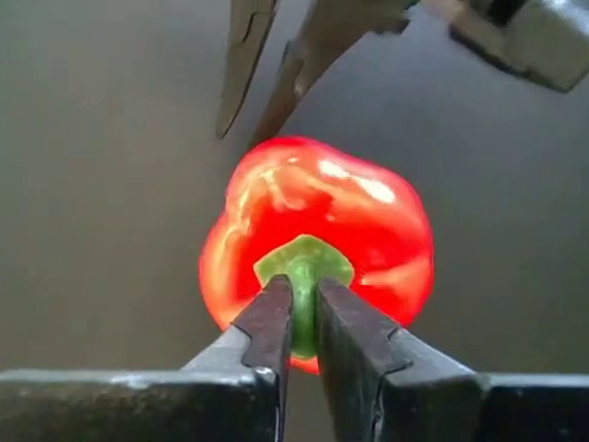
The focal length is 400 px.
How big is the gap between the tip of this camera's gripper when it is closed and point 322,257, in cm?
1.1

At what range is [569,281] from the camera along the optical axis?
21.3cm

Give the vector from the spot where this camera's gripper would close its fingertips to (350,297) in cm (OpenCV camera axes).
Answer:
(1.0, -0.3, -2.1)

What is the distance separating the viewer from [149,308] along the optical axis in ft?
0.602

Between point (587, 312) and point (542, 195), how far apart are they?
2.53 inches

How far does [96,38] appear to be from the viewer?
0.616 feet

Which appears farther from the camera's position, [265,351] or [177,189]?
[177,189]

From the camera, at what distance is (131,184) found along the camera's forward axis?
18.6 cm

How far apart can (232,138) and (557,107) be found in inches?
6.78

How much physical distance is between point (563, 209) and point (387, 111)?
0.106m

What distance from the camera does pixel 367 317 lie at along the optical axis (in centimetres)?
7.9

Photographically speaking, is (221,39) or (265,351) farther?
(221,39)

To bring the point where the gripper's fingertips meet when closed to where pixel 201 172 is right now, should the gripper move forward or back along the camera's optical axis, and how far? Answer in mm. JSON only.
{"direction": "forward", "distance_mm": 81}

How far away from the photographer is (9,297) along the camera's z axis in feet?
0.573

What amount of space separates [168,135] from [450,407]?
0.178 metres

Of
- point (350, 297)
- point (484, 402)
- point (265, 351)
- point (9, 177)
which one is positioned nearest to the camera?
point (484, 402)

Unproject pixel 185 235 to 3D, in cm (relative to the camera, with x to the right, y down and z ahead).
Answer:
(-5.2, 0.7, 18.8)

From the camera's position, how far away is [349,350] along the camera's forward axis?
0.073 meters

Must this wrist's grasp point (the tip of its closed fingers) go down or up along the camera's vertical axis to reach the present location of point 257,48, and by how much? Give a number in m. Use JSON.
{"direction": "up", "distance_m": 0.082}

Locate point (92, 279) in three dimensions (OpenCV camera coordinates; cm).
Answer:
(-9.5, 2.7, 18.1)

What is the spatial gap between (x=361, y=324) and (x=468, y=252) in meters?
0.151

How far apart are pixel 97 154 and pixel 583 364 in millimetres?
266

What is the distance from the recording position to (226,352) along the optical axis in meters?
0.063

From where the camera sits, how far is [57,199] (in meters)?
0.180

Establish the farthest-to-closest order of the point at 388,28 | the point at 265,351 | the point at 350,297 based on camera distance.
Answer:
the point at 388,28, the point at 350,297, the point at 265,351

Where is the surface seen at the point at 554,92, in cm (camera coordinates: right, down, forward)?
(13.7, -6.8, 21.9)

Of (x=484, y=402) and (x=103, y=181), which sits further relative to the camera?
(x=103, y=181)
